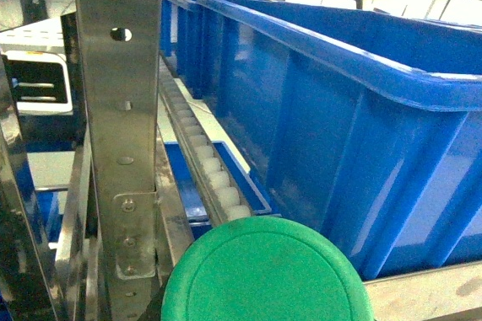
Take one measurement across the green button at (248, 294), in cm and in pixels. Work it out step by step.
True size ≈ 4.0 cm
Edges: (165, 294), (367, 294)
Size in pixels = 367 - 165 = 202 px
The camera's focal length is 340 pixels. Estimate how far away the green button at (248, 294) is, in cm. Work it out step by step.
Depth = focal length · true size / size in pixels = 340 · 4.0 / 202 = 6.7 cm
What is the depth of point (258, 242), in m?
0.071
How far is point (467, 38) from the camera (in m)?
0.509
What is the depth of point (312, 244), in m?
0.071
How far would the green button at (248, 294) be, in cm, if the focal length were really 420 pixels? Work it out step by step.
Depth = focal length · true size / size in pixels = 420 · 4.0 / 202 = 8.3 cm
